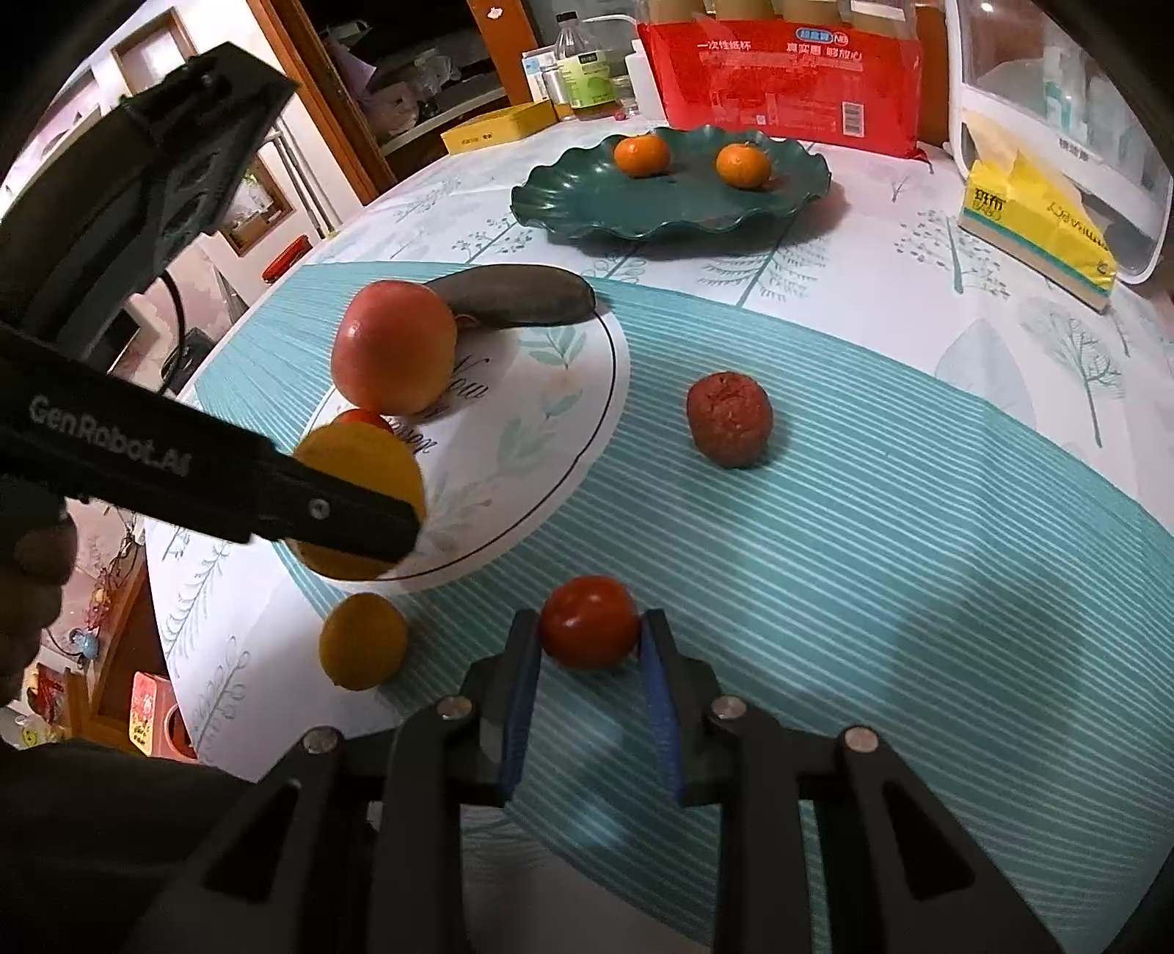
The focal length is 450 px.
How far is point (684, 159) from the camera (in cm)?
30.2
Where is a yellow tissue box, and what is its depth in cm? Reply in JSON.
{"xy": [511, 124], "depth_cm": 49.1}
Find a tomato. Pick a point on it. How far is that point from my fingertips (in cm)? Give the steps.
Where the fingertips would meet: at (592, 628), depth ≈ 12.9 cm
Tomato: at (588, 624), depth ≈ 11.2 cm
Ahead = object depth − fingertip depth = 11.2 − 12.9 = -1.7 cm
Right of the fingertips ≈ -0.1 cm
Down from the fingertips ≈ -0.6 cm
Total distance = √(ahead² + right² + down²) = √((-1.7)² + (-0.1)² + (-0.6)²) = 1.8 cm
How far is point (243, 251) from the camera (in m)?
1.11
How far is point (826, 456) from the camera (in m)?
0.15
